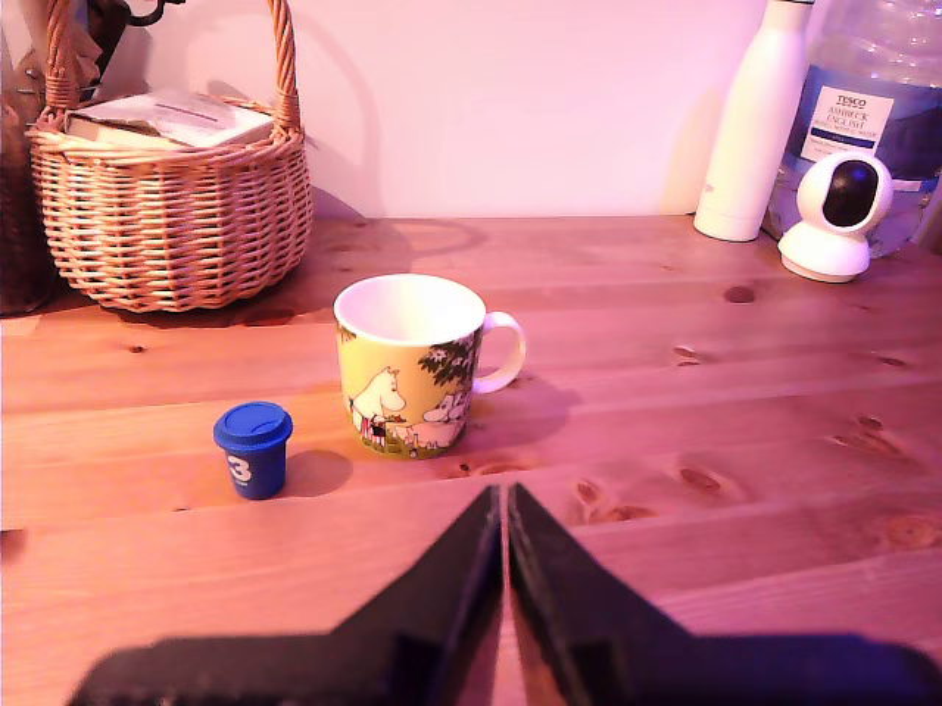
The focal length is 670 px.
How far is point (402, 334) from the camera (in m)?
0.394
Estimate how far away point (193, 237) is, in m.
0.446
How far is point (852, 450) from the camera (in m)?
0.411
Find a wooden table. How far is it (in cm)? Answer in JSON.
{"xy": [707, 427], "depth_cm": 42.1}
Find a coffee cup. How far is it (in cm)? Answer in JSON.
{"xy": [415, 365], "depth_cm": 33.5}
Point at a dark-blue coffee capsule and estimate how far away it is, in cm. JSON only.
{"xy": [253, 449], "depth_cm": 31.2}
